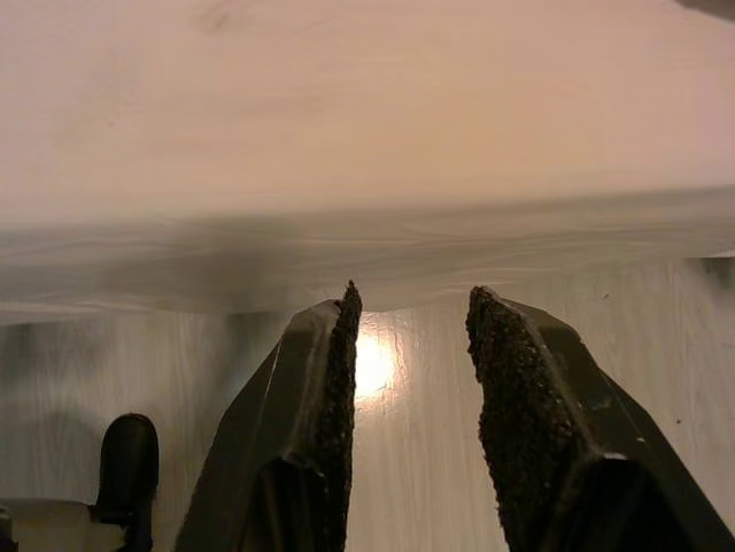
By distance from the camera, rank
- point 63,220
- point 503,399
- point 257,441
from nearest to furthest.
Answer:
point 257,441, point 503,399, point 63,220

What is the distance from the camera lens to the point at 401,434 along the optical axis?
682 millimetres

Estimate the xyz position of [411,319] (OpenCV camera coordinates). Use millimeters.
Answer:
(65, 73, 705)

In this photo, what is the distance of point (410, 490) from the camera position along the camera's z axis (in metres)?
0.67

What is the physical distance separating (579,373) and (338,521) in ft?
0.14

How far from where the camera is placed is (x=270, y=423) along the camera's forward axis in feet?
0.20

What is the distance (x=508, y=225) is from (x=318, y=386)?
26.3 centimetres

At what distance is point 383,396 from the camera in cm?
68.7

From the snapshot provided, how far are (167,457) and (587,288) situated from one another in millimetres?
673

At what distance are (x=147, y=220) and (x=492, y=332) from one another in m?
0.23

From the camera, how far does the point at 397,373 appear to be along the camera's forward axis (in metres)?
0.69

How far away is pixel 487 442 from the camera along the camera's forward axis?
0.09 m

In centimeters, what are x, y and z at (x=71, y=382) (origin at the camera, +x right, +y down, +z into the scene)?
(-39.6, 14.8, 61.6)

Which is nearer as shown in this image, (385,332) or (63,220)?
(63,220)

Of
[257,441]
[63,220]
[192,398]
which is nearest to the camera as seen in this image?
[257,441]

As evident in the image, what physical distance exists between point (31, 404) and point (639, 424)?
0.76 metres

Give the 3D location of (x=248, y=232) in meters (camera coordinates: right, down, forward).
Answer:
(-0.072, -0.023, 0.279)

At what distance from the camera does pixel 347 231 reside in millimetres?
295

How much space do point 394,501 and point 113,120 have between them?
613 millimetres

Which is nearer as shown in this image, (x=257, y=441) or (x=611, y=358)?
(x=257, y=441)

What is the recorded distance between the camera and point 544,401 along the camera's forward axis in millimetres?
67

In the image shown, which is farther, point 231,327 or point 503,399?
point 231,327

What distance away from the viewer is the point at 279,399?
66 millimetres
